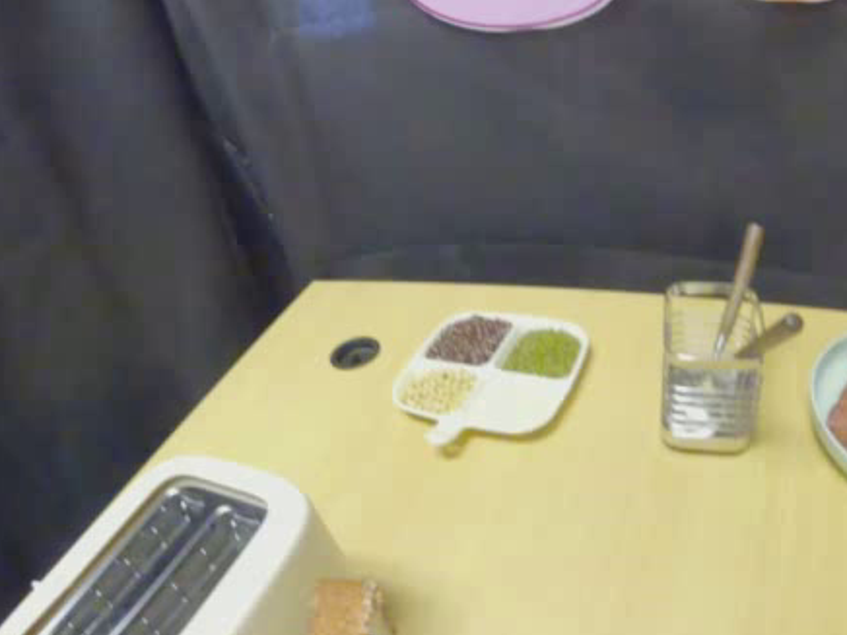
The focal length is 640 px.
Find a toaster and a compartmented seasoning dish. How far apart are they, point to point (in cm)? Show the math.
Toaster: at (169, 604), depth ≈ 27.4 cm
Compartmented seasoning dish: at (490, 377), depth ≈ 55.2 cm
Offset in the image plane ≈ 24.8 cm
Depth offset = 55.2 - 27.4 = 27.8 cm
Distance = √(offset in the image plane² + depth offset²) = √(24.8² + 27.8²) = 37.3 cm
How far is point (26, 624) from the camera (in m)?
0.27
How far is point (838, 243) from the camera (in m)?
0.53
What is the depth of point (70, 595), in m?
0.29
